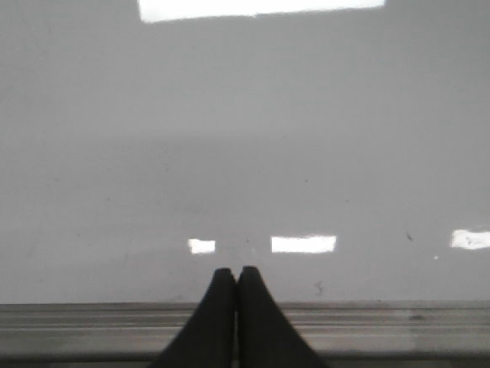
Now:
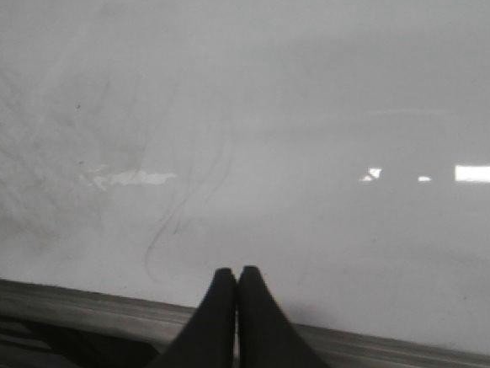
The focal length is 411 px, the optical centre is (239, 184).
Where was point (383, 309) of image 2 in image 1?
[123, 271]
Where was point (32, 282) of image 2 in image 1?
out of view
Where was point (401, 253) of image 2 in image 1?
[140, 210]
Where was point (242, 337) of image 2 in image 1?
on the gripper
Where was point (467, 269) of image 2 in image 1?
[198, 221]
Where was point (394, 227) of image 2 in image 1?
[134, 186]
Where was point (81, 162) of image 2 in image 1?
out of view
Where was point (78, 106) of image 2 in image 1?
out of view
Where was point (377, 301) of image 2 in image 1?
[118, 263]
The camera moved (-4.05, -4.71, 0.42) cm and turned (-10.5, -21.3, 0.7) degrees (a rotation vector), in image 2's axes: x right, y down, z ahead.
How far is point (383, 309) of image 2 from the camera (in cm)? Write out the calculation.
Same point in image 1: (123, 271)
Lens distortion: small
With the camera's turn undone = (123, 271) rotated by (10.5, 21.3, -0.7) degrees = (281, 192)
Shift in y = 192 - 309 = -117 px
Pixels from centre = 192 - 184 = 8 px
Depth = (focal length * move down - pixels from centre * move ahead) / shift = (411 * (-4.71) - 8 * 0.42) / (-117) = (-1935.81 - 3.36) / (-117) = -1939.17 / (-117) = 16.6 cm
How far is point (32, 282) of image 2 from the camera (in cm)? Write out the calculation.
Same point in image 1: out of view, so can't triangulate
Estimated depth: about 23.9 cm
